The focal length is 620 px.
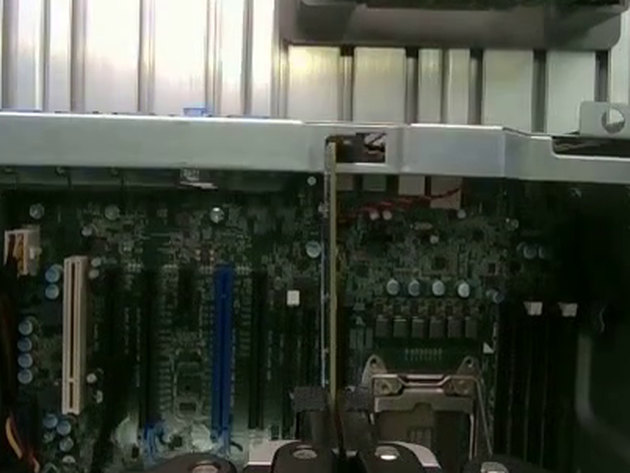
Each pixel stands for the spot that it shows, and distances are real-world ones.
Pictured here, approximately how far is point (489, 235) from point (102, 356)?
9.13 inches

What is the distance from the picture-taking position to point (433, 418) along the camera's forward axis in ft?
1.190

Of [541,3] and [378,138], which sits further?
[541,3]

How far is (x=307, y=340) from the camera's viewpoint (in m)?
0.354

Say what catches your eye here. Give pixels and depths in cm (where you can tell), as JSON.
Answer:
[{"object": "motherboard", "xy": [184, 290], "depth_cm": 34.5}, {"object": "ram", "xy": [331, 290]}, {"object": "socket", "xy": [417, 409], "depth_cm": 36.1}, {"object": "grey tray", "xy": [450, 25], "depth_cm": 36.7}]

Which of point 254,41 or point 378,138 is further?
point 254,41

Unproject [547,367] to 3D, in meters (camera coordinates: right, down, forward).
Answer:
(0.136, 0.077, 0.368)

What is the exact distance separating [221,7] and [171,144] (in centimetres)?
19.4

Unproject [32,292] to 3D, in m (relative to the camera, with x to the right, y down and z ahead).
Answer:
(-0.159, 0.031, 0.340)

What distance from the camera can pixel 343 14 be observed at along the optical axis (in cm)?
33.7

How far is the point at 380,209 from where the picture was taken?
1.153ft

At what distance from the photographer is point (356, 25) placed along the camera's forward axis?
1.179 feet

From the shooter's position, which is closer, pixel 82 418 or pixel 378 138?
pixel 378 138

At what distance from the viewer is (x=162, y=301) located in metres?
0.347

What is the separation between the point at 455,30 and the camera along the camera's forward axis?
0.368 metres

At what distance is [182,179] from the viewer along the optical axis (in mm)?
251

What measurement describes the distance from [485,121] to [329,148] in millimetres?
207

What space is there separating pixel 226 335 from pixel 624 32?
0.306 metres
